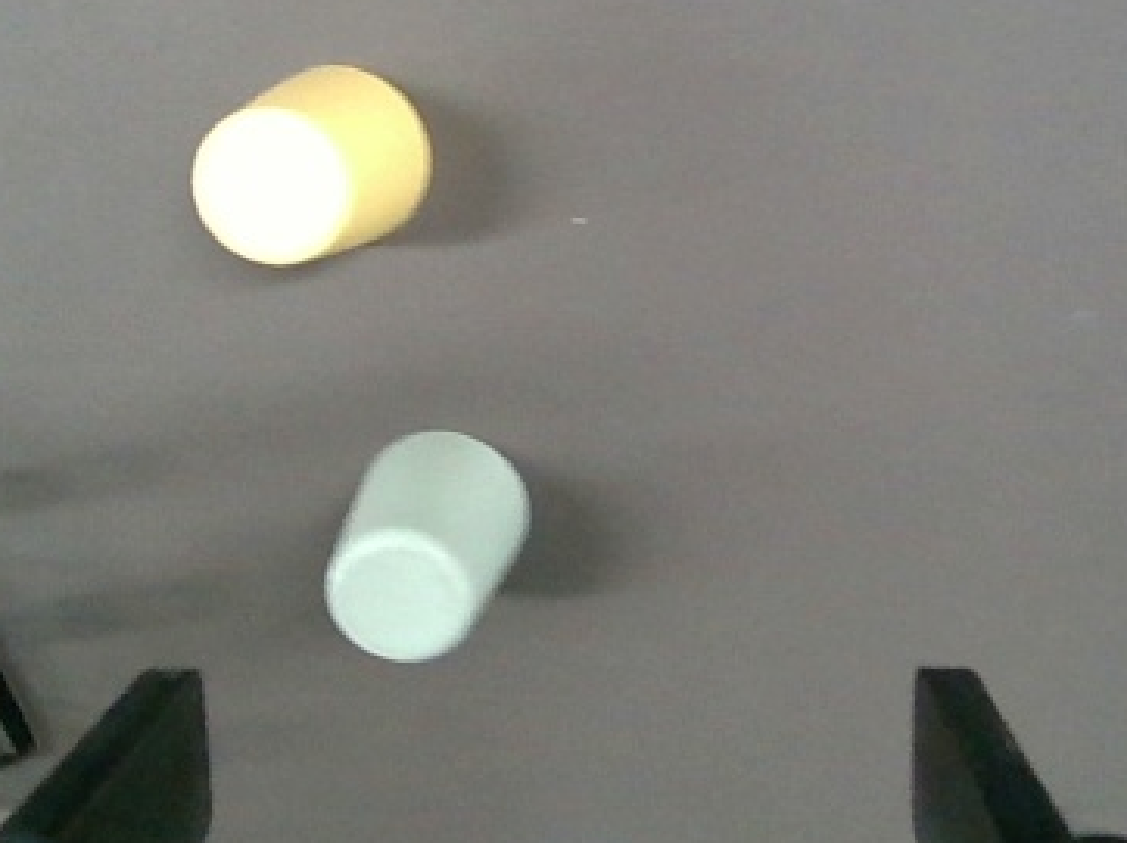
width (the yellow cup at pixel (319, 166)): 63 mm
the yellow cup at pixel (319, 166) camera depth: 423 mm
